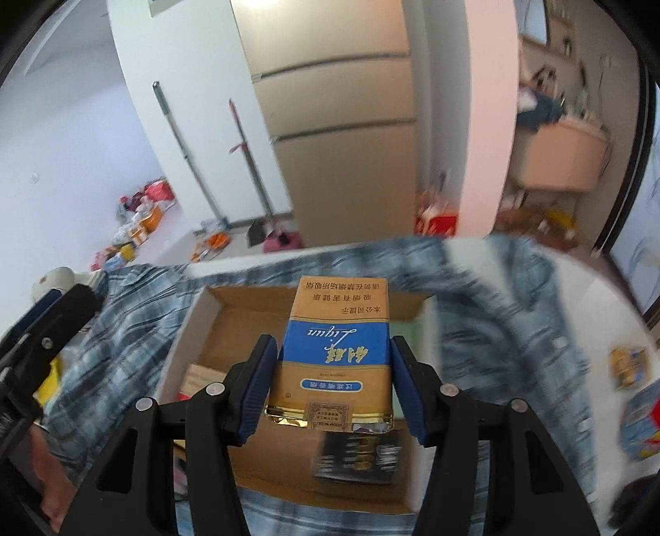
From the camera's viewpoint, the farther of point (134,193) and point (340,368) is point (134,193).
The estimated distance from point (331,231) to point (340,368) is 1.050 m.
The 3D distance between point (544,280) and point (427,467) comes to 0.243 m.
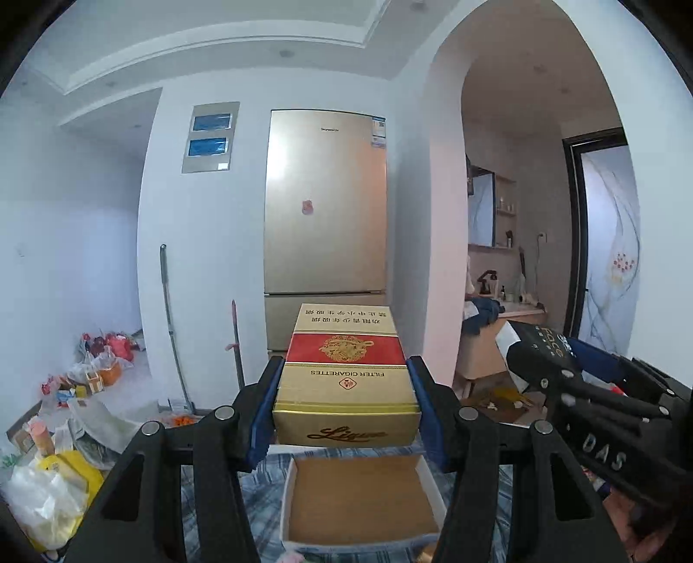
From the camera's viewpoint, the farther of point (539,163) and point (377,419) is point (539,163).
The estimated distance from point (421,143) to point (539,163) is 1.262 m.
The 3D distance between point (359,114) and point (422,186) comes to 0.515 m.
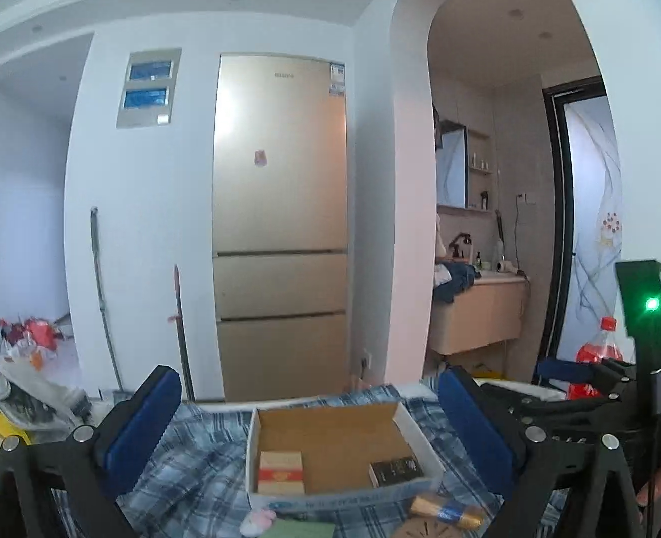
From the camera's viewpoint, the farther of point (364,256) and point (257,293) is point (364,256).
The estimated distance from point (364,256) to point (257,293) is 0.729 m.
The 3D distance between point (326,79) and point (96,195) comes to 1.323 m.
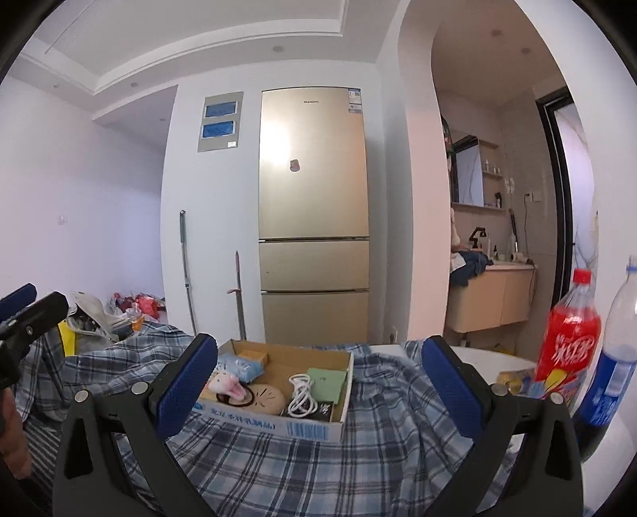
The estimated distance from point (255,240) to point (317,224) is 0.670 m.
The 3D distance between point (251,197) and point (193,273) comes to 0.710 m.
